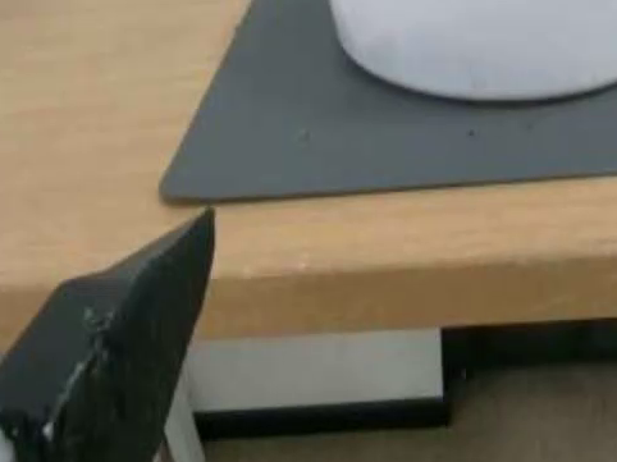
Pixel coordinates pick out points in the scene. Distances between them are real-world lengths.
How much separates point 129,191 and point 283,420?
3.172 feet

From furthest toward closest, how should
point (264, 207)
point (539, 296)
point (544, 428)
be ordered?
point (544, 428), point (264, 207), point (539, 296)

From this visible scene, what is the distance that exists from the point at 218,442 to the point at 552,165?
1079 millimetres

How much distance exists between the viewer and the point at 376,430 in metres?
1.18

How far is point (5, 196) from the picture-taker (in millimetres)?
305

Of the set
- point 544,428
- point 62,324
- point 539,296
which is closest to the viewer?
point 62,324

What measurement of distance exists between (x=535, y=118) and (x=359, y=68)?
10.3 cm

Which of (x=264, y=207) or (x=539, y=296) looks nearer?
(x=539, y=296)

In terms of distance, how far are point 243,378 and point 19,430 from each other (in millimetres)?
1143

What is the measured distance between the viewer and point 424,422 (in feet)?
3.82

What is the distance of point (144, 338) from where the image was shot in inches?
4.07

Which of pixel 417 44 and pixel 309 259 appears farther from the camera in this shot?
pixel 417 44

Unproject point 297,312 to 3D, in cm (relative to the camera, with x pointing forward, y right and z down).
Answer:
(23.9, -0.3, 2.3)

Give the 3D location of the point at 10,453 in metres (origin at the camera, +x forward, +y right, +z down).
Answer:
(0.079, -0.035, 0.020)

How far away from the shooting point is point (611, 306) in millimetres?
215

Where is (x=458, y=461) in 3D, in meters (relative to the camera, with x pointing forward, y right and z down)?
(1.099, 0.276, 0.315)

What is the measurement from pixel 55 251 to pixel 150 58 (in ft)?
0.53

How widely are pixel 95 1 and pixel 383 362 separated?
0.79 meters

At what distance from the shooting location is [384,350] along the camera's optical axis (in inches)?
45.01

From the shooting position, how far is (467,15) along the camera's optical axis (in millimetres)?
261

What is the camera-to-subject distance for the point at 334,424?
1193 mm

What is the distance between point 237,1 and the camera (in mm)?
458

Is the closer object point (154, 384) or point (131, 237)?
point (154, 384)
